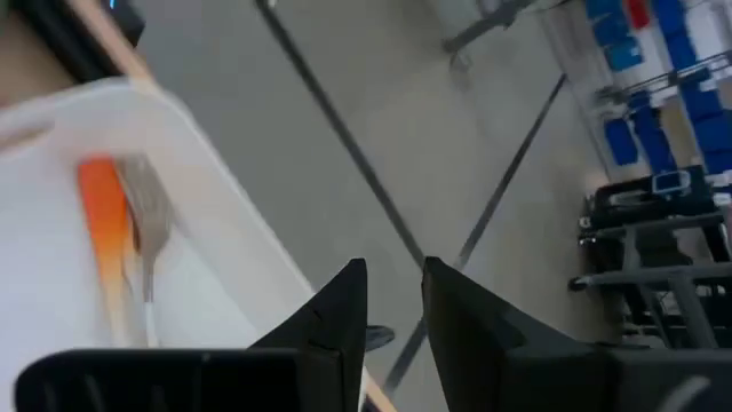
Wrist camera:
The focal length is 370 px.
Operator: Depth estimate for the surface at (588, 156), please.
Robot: 395.0 cm.
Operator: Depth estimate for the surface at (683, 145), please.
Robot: 431.9 cm.
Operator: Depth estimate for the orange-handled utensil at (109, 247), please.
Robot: 19.9 cm.
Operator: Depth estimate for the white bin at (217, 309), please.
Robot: 23.1 cm.
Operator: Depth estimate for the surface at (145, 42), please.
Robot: 105.5 cm.
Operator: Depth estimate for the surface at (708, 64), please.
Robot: 396.4 cm.
